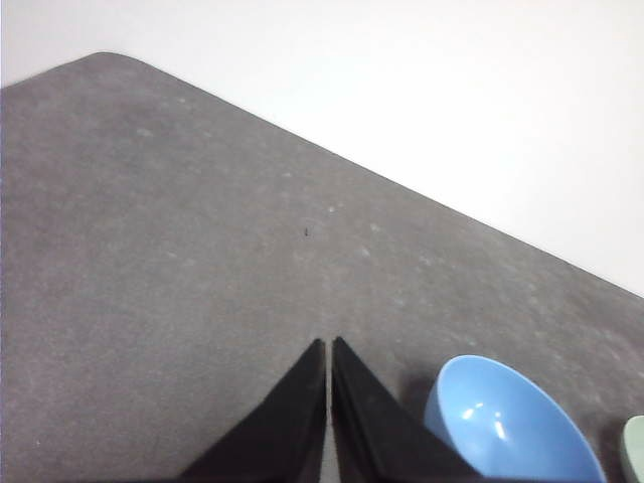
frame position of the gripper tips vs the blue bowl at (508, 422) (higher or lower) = higher
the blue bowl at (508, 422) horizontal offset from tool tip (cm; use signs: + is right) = +14.4
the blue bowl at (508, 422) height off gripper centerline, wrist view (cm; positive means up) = -19.6
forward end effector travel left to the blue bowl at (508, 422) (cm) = 19.3
